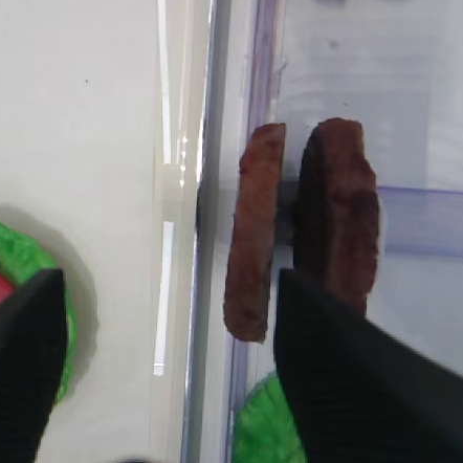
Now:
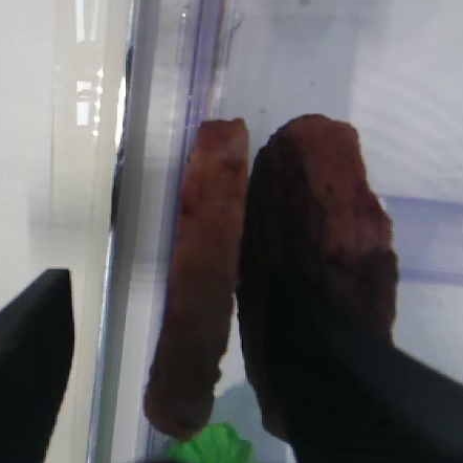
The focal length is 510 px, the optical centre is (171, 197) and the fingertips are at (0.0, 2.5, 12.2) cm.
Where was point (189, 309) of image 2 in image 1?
[246, 228]
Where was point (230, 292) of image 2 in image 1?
[271, 217]
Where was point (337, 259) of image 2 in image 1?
[336, 196]
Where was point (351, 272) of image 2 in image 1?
[345, 204]
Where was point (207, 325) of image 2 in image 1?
[259, 237]
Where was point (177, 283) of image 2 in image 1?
[239, 213]
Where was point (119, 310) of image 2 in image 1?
[205, 284]
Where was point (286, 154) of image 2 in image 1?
[314, 145]
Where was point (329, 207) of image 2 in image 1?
[334, 168]
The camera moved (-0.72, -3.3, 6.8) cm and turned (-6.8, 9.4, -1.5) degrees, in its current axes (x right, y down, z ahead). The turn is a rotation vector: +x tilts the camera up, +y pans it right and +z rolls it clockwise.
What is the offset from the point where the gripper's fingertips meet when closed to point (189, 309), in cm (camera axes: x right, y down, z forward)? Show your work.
In image 1: (246, 228)
Lens distortion: small
Without the rotation = (246, 228) rotated by (6.8, -9.4, 1.5) degrees = (162, 168)
Disparity in y = 168 - 309 = -141 px
Pixels from centre = 168 - 197 = -29 px
Depth = (focal length × move down - pixels from centre × move ahead) / disparity = (510 × (-3.3) - (-29) × 6.8) / (-141) = (-1683 - (-197.2)) / (-141) = -1485.8 / (-141) = 10.5 cm
Right of the camera = (x - centre x) × depth / focal length = (189 - 171) × 10.5 / 510 = 0.4 cm
Down from the camera = (y - centre y) × depth / focal length = (309 - 197) × 10.5 / 510 = 2.3 cm
From the fingertips = (right, down, depth) - fingertips = (0.4, 2.3, 10.5) - (0.0, 2.5, 12.2) = (0.4, -0.2, -1.7) cm
Between the fingers? yes
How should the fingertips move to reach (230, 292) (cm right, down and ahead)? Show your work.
In image 1: (271, 217)
Lens distortion: small
Without the rotation = (271, 217) rotated by (6.8, -9.4, 1.5) degrees = (186, 158)
Disparity in y = 158 - 292 = -134 px
Pixels from centre = 158 - 197 = -39 px
Depth = (focal length × move down - pixels from centre × move ahead) / disparity = (510 × (-3.3) - (-39) × 6.8) / (-134) = (-1683 - (-265.2)) / (-134) = -1417.8 / (-134) = 10.6 cm
Right of the camera = (x - centre x) × depth / focal length = (230 - 171) × 10.6 / 510 = 1.2 cm
Down from the camera = (y - centre y) × depth / focal length = (292 - 197) × 10.6 / 510 = 2.0 cm
From the fingertips = (right, down, depth) - fingertips = (1.2, 2.0, 10.6) - (0.0, 2.5, 12.2) = (1.2, -0.5, -1.6) cm
Between the fingers? maybe
